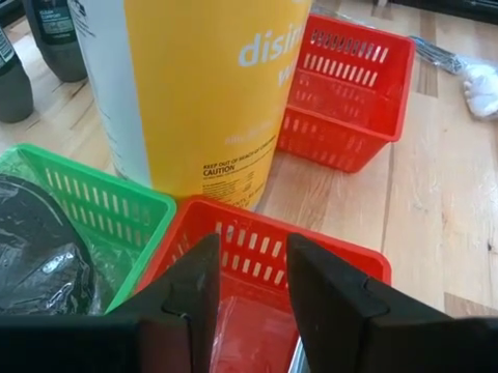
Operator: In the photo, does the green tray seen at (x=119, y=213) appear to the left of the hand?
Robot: Yes.
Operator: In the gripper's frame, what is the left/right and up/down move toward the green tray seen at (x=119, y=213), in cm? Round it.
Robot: Left: 8 cm / down: 3 cm.
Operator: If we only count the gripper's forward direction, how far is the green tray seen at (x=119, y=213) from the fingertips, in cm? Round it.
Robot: 10 cm.
